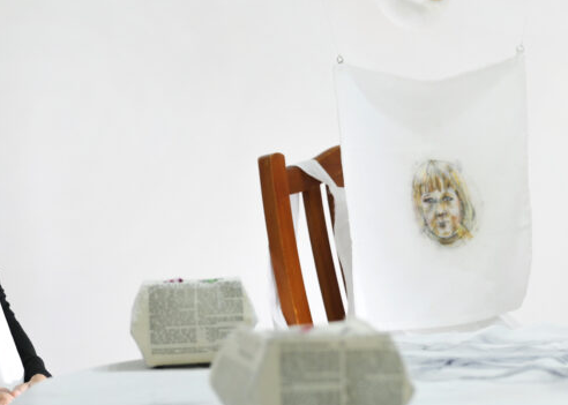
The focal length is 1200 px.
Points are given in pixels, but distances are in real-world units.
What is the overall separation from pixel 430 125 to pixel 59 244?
2.52 feet

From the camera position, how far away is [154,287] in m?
0.98

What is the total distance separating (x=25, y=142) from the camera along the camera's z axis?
2299 mm

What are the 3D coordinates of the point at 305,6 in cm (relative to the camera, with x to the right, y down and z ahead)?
(4, -41, 255)

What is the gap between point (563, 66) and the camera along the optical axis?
9.18 feet

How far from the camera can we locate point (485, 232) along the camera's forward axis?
2071 mm

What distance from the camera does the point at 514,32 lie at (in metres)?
2.75

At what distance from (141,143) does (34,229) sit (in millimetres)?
276

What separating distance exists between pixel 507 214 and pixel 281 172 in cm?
62

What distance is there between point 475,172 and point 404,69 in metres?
0.61

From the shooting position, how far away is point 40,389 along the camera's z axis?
0.87m

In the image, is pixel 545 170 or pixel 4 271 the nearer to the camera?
pixel 4 271

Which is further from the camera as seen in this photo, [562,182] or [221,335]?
[562,182]

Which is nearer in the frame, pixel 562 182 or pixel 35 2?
pixel 35 2

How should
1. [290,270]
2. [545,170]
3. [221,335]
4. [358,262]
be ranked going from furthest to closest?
1. [545,170]
2. [358,262]
3. [290,270]
4. [221,335]

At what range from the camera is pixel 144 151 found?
94.4 inches

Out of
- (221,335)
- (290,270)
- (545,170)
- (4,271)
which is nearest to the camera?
(221,335)

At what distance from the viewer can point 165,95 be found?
242 centimetres

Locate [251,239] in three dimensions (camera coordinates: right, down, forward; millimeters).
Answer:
(-68, 76, 2485)

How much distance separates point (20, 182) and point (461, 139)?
2.76ft

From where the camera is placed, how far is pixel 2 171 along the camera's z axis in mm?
2282

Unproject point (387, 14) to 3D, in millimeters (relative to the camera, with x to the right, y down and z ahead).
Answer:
(220, -404, 2621)

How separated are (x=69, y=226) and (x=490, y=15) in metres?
1.06
